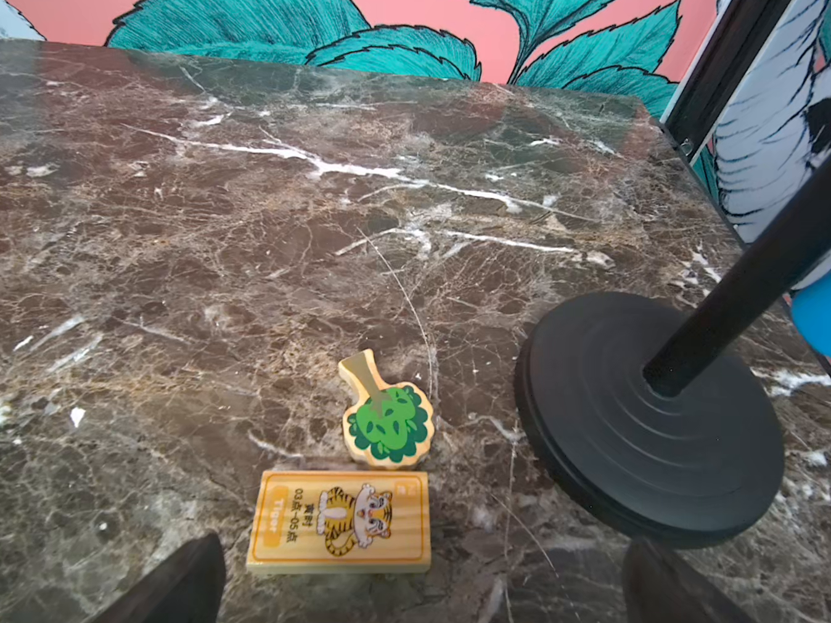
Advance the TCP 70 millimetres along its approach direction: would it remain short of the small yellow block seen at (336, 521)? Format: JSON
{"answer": false}
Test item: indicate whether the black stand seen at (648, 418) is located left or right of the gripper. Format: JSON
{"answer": "right"}
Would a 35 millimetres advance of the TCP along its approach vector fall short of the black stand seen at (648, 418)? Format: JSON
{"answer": true}
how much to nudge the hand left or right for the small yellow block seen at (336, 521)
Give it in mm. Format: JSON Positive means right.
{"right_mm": -30}
